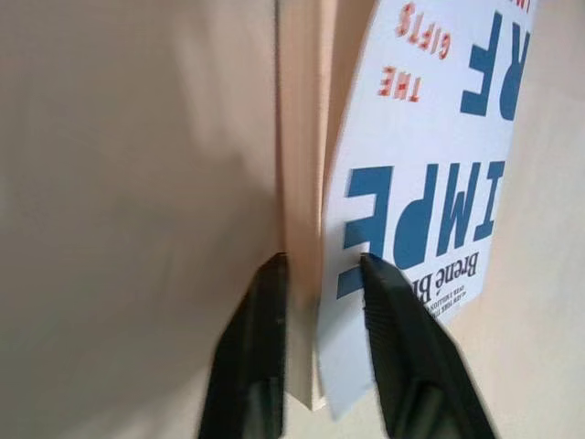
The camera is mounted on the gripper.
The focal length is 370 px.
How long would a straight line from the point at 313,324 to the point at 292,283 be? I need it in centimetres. 1.3 cm
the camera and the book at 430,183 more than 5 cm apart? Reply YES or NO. YES
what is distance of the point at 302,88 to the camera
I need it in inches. Around 3.5 in.
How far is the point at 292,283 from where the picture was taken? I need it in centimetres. Close to 10.2 cm.
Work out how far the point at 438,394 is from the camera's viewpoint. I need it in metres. Its depth is about 0.066 m.
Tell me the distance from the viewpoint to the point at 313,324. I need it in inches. Estimated at 4.0 in.
